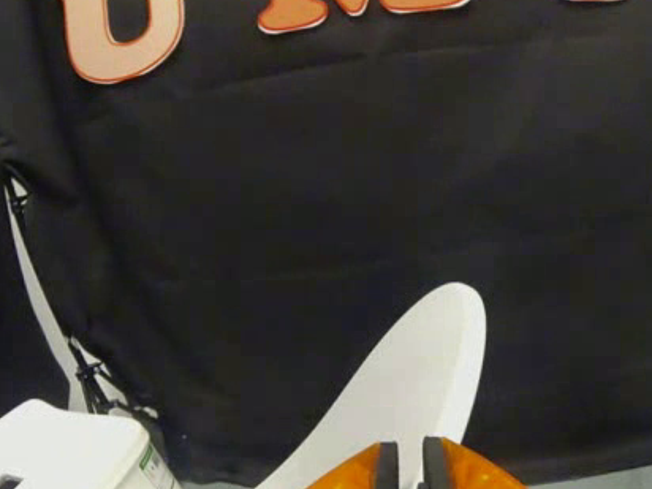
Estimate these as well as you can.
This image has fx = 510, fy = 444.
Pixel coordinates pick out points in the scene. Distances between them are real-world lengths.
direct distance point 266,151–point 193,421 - 91.0 centimetres
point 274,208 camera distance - 104.1 centimetres
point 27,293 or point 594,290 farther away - point 27,293
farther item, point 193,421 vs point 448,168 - point 193,421
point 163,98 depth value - 99.7 centimetres
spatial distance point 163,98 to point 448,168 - 61.0 centimetres
